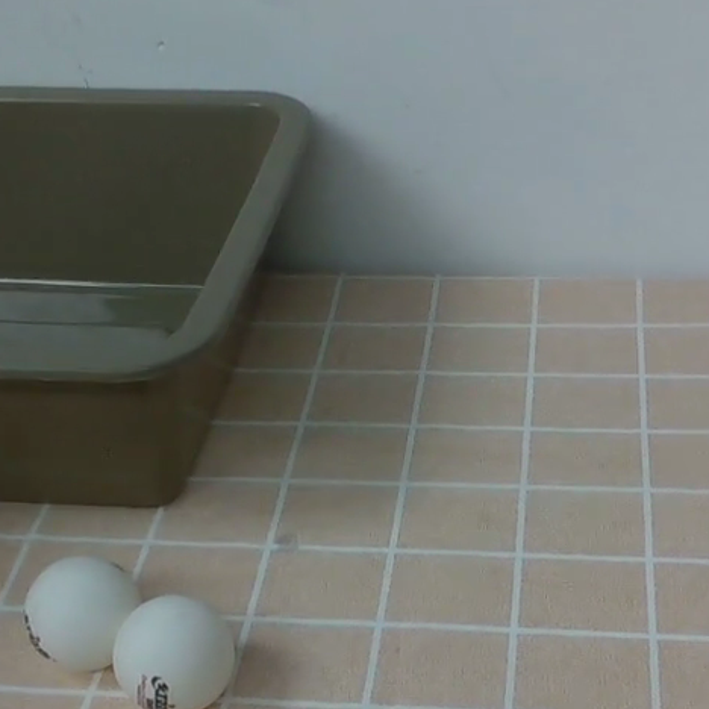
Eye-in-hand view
1. How wide must the gripper open to fit around the ball at (174, 655)? Round it. Tell me briefly.
0.04 m
2. What's the camera depth reading for the ball at (174, 655)? Round it. Tell me briefly.
0.44 m.
